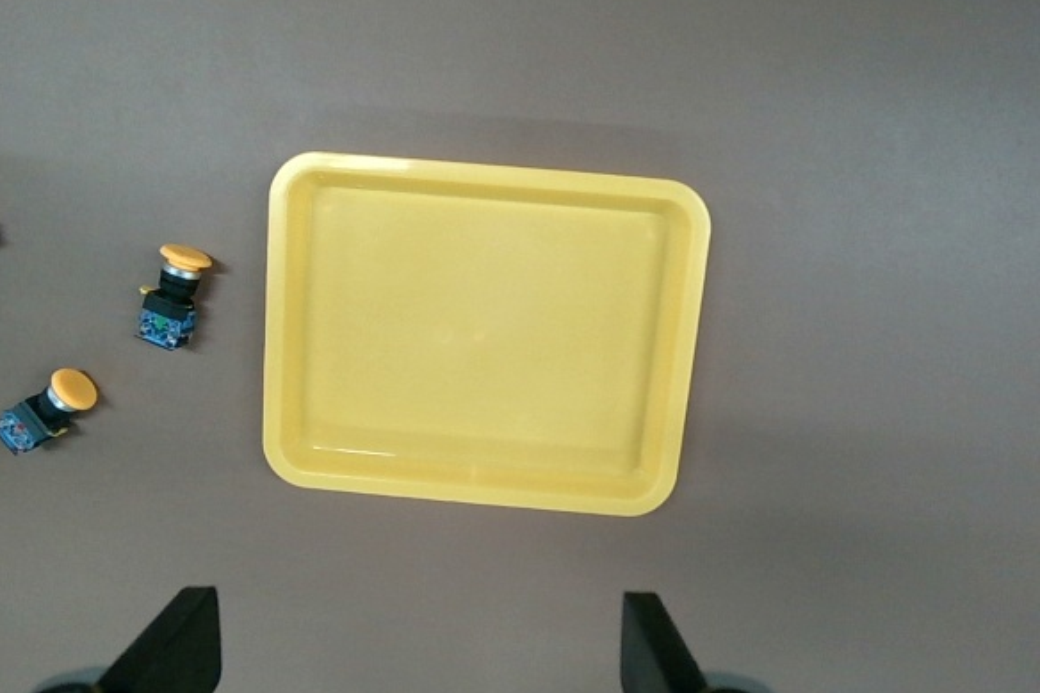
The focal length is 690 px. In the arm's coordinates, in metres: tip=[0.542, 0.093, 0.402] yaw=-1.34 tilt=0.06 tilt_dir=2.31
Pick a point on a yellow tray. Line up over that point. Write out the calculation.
Yellow tray: pixel (488, 489)
Where the gripper would land: (481, 358)
Error right in the image ~ 0.005 m
Error up in the image ~ -0.104 m
Image right, in the arm's axes = (cos(yaw), sin(yaw)) = (cos(-1.34), sin(-1.34)) = (0.229, -0.973)
Image up, in the arm's axes = (-sin(yaw), cos(yaw)) = (0.973, 0.229)
Move = error right * image right + error up * image up = 0.005 * (0.229, -0.973) + (-0.104) * (0.973, 0.229) = (-0.100, -0.029) m
New position = tip + move = (0.542, 0.093) + (-0.100, -0.029) = (0.442, 0.064) m
Distance to move = sqrt((-0.100)**2 + (-0.029)**2) = 0.104 m
Lined up before the move (within 0.02 m)? 0.104 >= 0.02, so no
